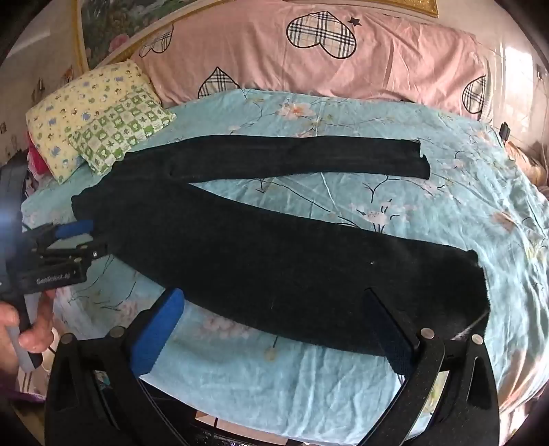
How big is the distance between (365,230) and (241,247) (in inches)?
4.53

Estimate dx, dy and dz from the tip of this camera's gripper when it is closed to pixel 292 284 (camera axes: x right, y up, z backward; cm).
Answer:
(1.4, -0.8, -2.5)

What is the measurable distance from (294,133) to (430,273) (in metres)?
0.37

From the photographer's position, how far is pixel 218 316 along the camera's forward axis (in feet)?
0.52

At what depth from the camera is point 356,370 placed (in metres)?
0.10

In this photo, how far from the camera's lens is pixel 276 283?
15.9 cm

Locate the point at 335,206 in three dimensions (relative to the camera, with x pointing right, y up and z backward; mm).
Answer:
(67, 20, -217)

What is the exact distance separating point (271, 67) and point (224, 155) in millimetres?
384

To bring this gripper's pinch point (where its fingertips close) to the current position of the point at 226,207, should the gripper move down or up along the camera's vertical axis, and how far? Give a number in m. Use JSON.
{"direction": "up", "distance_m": 0.058}

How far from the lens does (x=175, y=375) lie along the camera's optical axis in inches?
4.65

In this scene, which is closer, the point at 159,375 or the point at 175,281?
the point at 159,375

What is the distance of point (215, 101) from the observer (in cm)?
56.5

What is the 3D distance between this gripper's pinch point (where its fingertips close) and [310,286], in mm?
35

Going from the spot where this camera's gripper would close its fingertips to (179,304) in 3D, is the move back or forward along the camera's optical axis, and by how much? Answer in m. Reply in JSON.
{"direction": "back", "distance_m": 0.030}

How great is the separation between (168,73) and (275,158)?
62.3 cm

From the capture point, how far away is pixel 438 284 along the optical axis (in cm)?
11.9

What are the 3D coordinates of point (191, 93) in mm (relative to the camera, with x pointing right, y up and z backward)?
(-289, 473, -604)

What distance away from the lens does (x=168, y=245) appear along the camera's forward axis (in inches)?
8.59

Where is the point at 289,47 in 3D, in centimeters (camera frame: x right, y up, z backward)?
(5.1, 51.4, -44.7)

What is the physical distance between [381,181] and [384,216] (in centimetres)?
7.1

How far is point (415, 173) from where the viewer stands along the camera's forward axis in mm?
235

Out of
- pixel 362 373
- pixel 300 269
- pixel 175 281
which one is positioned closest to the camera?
pixel 362 373

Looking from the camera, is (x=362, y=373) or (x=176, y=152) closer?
(x=362, y=373)

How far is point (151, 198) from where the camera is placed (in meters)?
0.29

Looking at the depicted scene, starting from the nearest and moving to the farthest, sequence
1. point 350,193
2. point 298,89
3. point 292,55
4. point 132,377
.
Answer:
point 132,377, point 350,193, point 292,55, point 298,89

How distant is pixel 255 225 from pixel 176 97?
2.339ft
